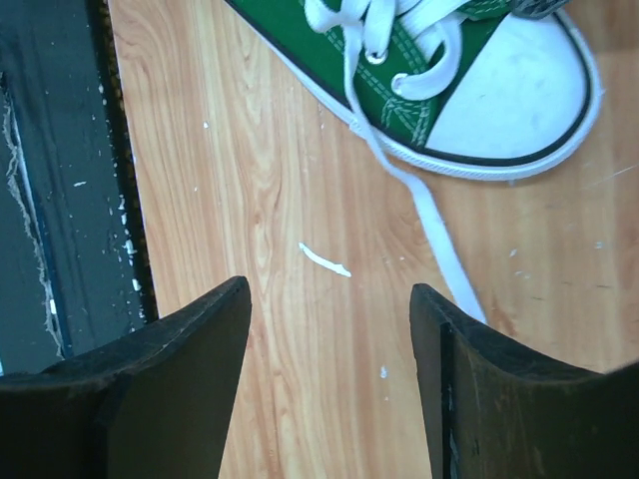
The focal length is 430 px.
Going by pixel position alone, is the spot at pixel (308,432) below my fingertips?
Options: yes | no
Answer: yes
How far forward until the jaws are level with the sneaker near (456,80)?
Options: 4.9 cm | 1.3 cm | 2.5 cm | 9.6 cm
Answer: 9.6 cm
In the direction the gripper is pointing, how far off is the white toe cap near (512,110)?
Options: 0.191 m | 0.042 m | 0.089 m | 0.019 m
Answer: 0.089 m
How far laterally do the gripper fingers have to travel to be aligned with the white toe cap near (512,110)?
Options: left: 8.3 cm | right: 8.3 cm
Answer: right: 8.3 cm
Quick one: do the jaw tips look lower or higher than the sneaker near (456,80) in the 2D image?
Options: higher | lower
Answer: lower
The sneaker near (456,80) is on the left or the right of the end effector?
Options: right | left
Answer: right
